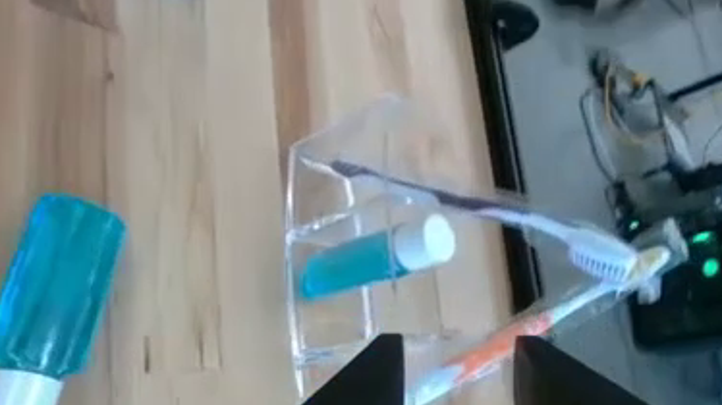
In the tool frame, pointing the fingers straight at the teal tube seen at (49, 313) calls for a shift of 0.141 metres to the left and 0.046 metres down.
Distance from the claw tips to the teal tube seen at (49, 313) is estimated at 0.186 metres.
